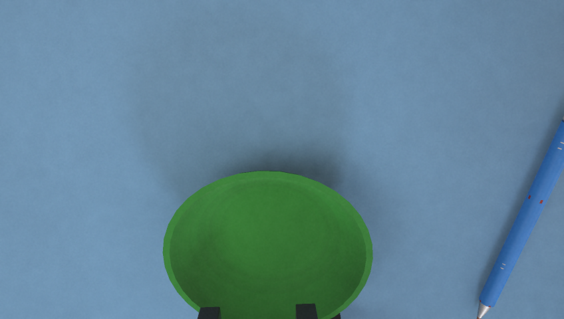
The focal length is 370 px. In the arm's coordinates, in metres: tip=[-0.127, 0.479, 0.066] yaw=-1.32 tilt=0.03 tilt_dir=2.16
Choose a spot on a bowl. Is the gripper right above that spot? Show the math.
Bowl: at (267, 247)
Going straight down, the gripper lands at: (264, 229)
Gap right in the image ≈ 0.001 m
Gap up in the image ≈ -0.012 m
Image right, in the arm's axes = (cos(yaw), sin(yaw)) = (cos(-1.32), sin(-1.32)) = (0.248, -0.969)
Image up, in the arm's axes = (-sin(yaw), cos(yaw)) = (0.969, 0.248)
Move = gap right * image right + gap up * image up = 0.001 * (0.248, -0.969) + (-0.012) * (0.969, 0.248) = (-0.011, -0.004) m
Goal = tip + move = (-0.127, 0.479) + (-0.011, -0.004) = (-0.138, 0.475) m
Distance to move = sqrt((-0.011)^2 + (-0.004)^2) = 0.012 m
Lined up (within 0.02 m)? 0.012 < 0.02, so yes
